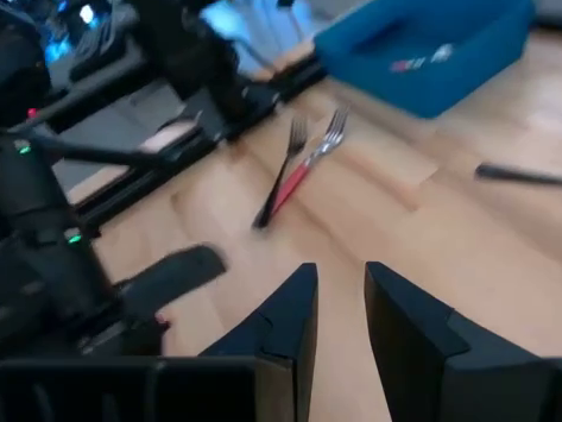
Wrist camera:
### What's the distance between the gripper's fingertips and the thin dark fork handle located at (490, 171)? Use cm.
31.3

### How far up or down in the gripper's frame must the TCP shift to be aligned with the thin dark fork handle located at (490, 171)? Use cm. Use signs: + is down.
3.9

